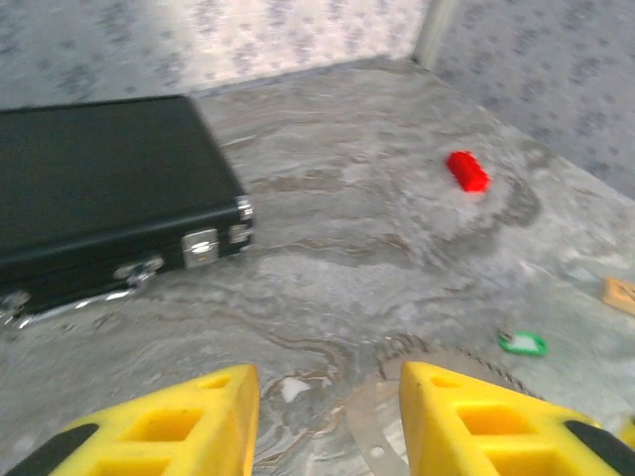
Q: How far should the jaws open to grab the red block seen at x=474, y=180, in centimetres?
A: 3.6 centimetres
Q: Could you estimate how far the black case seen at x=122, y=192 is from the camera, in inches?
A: 12.5 inches
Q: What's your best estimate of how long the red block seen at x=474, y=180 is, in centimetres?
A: 6.9 centimetres
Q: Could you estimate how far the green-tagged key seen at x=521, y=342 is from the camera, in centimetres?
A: 36.7 centimetres
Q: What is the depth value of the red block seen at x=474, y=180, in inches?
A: 19.9 inches
